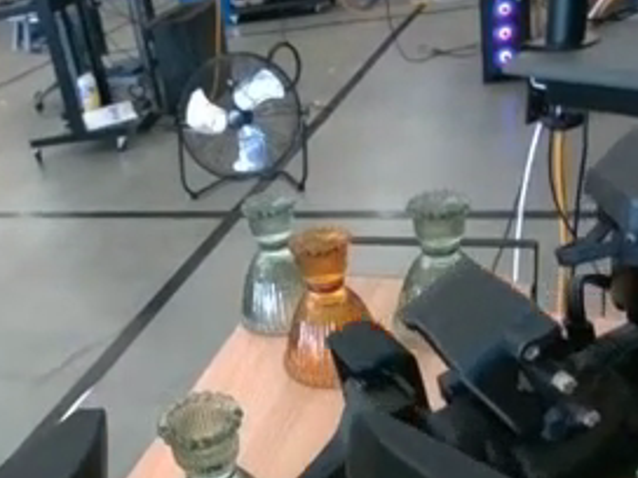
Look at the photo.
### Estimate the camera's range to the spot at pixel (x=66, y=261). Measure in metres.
Roughly 3.067 metres.

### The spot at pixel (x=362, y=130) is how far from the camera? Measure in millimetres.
Roughly 3924 millimetres.

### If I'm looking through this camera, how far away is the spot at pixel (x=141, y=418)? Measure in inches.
Roughly 82.6 inches.

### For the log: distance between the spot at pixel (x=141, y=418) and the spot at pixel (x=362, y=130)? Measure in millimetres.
Roughly 2214 millimetres.

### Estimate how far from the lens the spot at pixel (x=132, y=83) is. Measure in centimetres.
Roughly 465.6 centimetres.

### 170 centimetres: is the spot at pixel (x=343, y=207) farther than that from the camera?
Yes.

